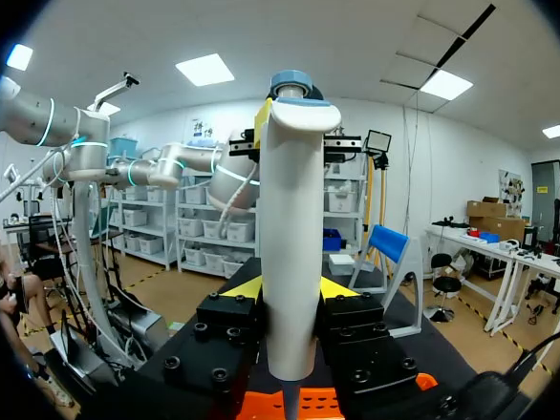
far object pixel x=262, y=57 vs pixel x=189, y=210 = pixel x=189, y=210
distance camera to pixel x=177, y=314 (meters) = 1.53
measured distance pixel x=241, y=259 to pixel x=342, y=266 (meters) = 1.84
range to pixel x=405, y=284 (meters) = 2.25
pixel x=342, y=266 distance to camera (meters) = 0.86
